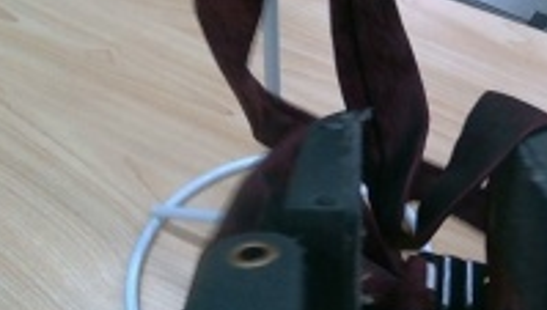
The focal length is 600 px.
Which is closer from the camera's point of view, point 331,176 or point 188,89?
point 331,176

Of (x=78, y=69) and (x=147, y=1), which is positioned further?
(x=147, y=1)

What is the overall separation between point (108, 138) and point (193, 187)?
0.07 m

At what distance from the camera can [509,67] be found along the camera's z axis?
1.185 ft

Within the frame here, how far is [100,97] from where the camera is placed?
373mm

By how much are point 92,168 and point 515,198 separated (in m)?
0.28

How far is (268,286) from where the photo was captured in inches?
2.60

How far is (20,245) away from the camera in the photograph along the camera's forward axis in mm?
300

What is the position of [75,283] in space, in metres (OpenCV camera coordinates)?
(-0.084, 0.056, 0.281)

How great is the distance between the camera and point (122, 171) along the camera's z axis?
0.33 metres

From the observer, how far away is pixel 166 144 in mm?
338

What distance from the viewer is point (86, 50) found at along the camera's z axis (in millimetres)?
407

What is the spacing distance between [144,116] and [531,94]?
0.23 m

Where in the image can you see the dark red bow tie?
(380,78)

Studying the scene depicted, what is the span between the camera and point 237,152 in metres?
0.33

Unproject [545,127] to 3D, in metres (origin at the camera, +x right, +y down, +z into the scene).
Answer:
(0.042, -0.004, 0.087)

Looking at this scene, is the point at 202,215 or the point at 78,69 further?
the point at 78,69

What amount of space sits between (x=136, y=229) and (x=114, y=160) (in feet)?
0.16
